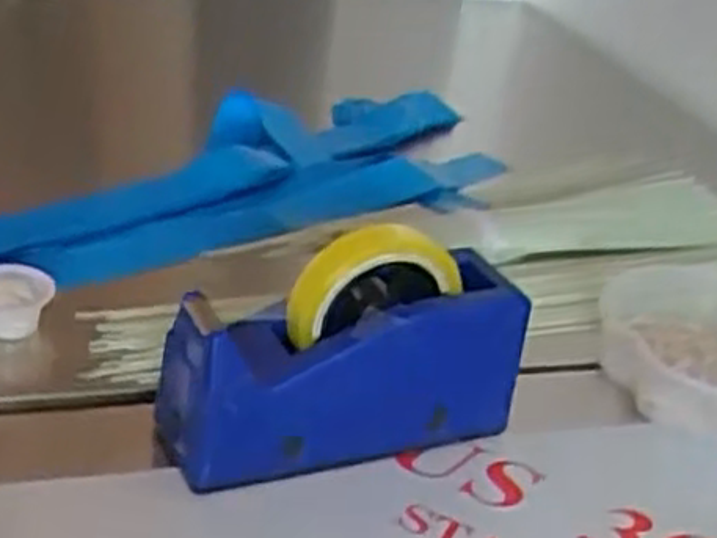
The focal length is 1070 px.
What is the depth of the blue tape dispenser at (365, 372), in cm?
60.8
